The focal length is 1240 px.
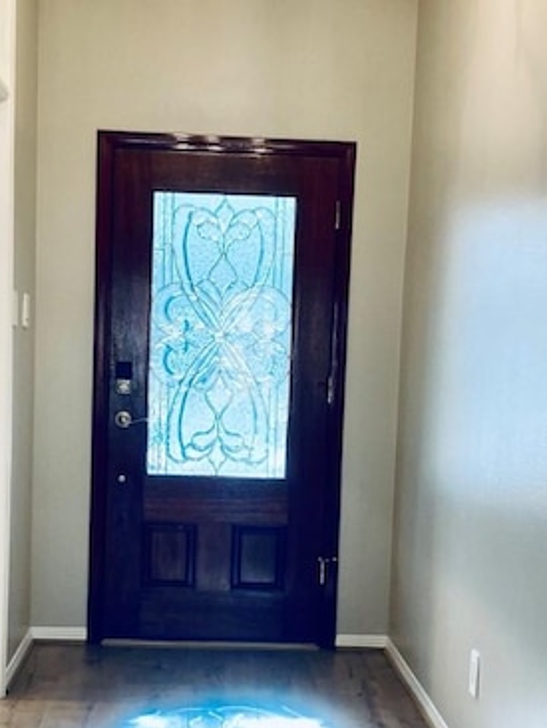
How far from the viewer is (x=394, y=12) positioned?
515cm

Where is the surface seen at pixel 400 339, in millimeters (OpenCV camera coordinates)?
(514, -92, 5114)

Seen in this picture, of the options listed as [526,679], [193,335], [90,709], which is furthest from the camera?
[193,335]

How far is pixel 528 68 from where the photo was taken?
10.9 feet

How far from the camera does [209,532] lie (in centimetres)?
502

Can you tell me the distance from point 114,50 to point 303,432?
1675 mm

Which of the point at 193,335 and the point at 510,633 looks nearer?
the point at 510,633

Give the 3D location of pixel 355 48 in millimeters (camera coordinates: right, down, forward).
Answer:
(318, -1230, 5137)

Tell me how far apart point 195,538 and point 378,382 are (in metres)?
0.98

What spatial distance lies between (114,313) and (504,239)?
201 centimetres

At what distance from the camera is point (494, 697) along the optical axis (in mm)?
3195

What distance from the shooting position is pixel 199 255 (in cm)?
504

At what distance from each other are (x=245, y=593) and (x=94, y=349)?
1.17 metres

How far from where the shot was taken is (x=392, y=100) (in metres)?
5.16

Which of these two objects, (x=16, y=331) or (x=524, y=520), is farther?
(x=16, y=331)

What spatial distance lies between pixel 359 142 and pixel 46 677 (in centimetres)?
244

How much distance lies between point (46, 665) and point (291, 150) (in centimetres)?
224

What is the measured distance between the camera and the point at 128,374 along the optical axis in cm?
499

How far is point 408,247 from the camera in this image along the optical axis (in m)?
5.08

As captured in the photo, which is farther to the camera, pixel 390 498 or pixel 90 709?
pixel 390 498

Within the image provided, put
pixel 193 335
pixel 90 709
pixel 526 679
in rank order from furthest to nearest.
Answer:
pixel 193 335
pixel 90 709
pixel 526 679

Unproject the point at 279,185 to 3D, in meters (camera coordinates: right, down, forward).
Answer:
(0.02, -0.69, 5.07)

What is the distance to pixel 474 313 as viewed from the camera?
3.77 m
